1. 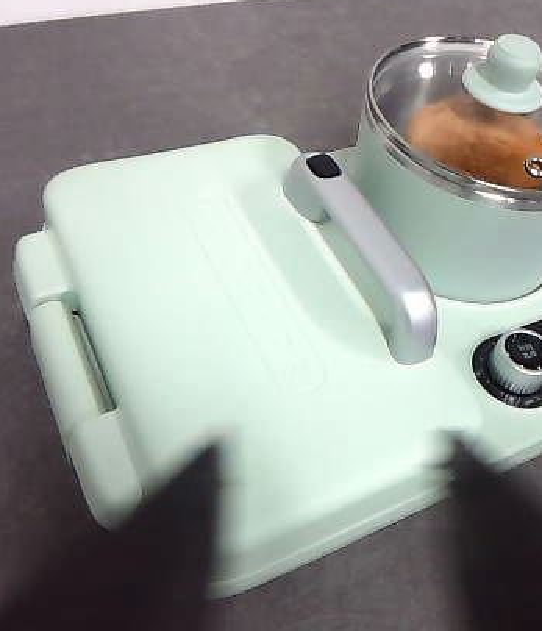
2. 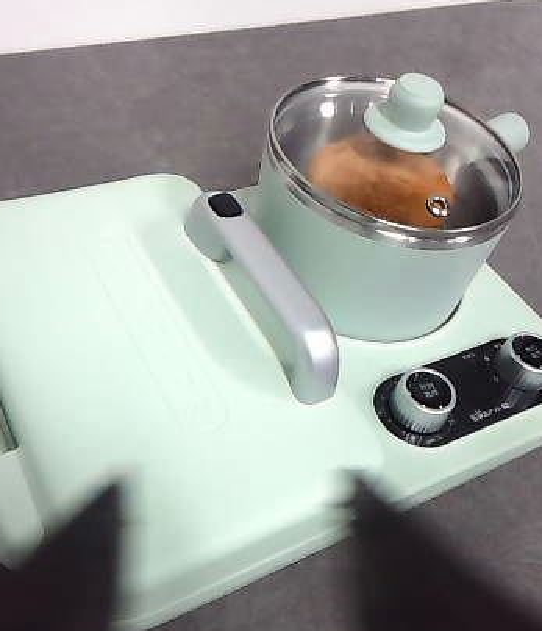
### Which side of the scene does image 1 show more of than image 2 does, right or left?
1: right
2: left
2

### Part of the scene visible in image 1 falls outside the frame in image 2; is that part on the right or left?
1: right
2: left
2

